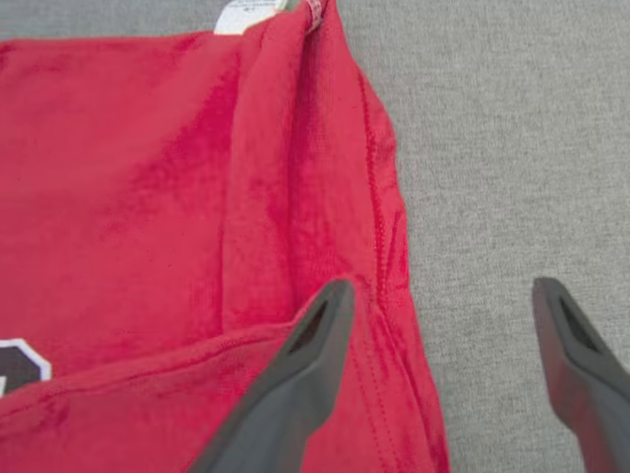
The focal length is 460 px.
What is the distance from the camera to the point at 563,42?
0.651 feet

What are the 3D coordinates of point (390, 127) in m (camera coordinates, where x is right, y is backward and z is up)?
(0.032, -0.193, 0.046)

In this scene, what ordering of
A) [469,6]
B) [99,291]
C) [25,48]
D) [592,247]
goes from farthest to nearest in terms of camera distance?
[25,48]
[469,6]
[99,291]
[592,247]

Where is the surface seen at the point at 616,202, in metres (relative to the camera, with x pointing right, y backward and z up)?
(0.125, -0.169, 0.015)

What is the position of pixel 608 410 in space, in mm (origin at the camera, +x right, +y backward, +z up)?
(45, -62, -27)

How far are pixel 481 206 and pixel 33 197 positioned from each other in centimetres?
17.9

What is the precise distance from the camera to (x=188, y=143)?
0.201 metres

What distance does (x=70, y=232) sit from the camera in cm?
20.0

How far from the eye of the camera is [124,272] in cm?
19.1

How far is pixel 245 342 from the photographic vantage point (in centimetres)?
16.9

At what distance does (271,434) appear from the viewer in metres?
0.070

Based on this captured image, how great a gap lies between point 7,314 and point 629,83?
276 millimetres

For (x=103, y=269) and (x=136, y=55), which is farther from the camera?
(x=136, y=55)

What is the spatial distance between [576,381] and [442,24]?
0.619 ft

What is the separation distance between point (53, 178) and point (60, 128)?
23 millimetres

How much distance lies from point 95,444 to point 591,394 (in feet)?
0.545

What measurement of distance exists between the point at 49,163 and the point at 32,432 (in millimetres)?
104

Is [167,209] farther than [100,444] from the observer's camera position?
Yes

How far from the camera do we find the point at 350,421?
15.4 centimetres

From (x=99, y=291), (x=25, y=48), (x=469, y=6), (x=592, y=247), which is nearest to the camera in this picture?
(x=592, y=247)

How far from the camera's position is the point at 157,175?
200 millimetres

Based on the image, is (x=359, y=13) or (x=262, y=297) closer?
(x=262, y=297)

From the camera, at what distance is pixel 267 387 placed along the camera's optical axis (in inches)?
3.07
